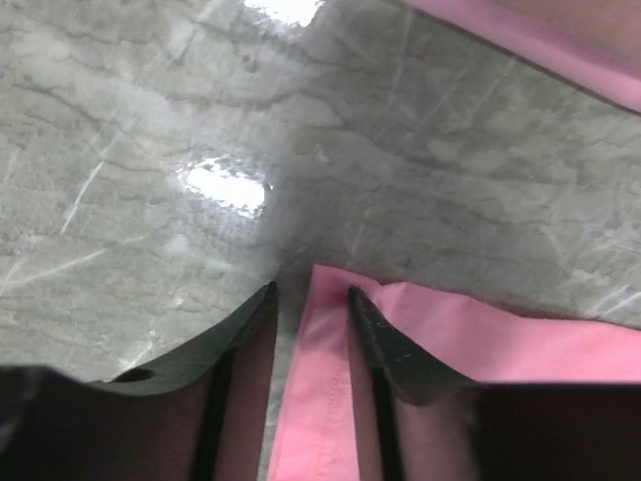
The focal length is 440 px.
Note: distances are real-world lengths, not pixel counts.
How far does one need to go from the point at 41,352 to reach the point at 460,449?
0.613ft

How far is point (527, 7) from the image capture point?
85mm

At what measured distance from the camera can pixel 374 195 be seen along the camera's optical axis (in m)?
0.138

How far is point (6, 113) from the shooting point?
0.135 m

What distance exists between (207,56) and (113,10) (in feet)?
0.091

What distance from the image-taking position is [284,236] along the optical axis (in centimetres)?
14.5

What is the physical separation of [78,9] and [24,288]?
99mm

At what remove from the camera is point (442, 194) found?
0.447 ft

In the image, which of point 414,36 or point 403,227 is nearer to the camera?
point 414,36

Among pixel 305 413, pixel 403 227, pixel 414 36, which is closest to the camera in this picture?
pixel 414 36

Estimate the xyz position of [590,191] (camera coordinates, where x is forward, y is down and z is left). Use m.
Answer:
(0.133, -0.015, -0.083)

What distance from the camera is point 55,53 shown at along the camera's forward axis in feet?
0.417

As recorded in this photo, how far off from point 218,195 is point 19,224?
2.80 inches

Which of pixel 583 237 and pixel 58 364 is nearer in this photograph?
pixel 583 237

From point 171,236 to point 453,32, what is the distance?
107mm

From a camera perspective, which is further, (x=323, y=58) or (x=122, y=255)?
(x=122, y=255)

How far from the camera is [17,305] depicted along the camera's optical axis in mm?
163

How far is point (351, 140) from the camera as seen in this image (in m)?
0.131

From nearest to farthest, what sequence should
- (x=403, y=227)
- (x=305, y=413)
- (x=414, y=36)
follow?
1. (x=414, y=36)
2. (x=403, y=227)
3. (x=305, y=413)

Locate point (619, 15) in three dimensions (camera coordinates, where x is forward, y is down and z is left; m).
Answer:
(0.079, -0.042, -0.055)

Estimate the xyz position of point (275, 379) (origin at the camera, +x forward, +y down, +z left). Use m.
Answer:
(0.169, 0.054, 0.017)

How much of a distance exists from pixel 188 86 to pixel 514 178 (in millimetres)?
101

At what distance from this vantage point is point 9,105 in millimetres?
134
